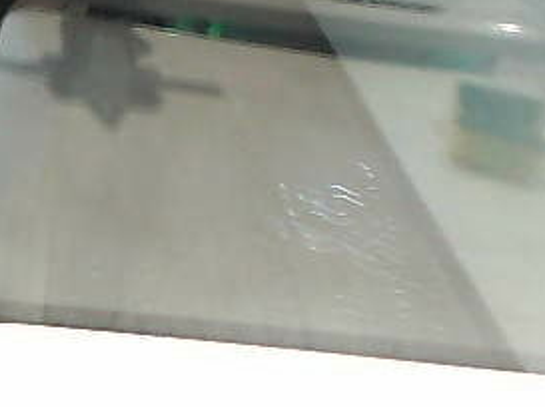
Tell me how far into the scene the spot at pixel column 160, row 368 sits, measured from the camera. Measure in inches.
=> About 16.5 inches.
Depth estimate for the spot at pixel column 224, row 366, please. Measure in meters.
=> The depth is 0.432 meters.
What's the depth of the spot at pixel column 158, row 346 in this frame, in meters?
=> Estimated at 0.434 meters.
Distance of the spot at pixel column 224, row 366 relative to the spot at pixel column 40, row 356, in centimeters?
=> Best guess: 8.7 centimeters.
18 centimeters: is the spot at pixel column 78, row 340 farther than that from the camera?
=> Yes.
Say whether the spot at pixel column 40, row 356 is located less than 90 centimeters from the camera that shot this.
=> Yes.
